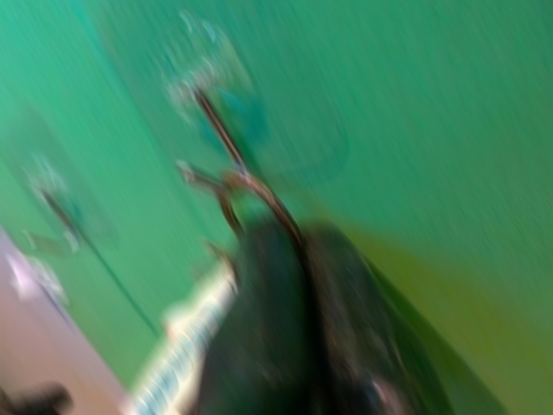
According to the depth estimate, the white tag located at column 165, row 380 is 104 millimetres from the camera.
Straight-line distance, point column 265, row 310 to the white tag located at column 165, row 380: 55 millimetres.
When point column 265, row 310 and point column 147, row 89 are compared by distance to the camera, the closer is point column 265, row 310.
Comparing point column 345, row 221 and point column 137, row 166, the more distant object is point column 137, row 166.
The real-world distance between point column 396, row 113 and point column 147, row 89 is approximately 67 millimetres.
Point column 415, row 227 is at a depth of 94 millimetres.
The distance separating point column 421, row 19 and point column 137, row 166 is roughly 97 millimetres.
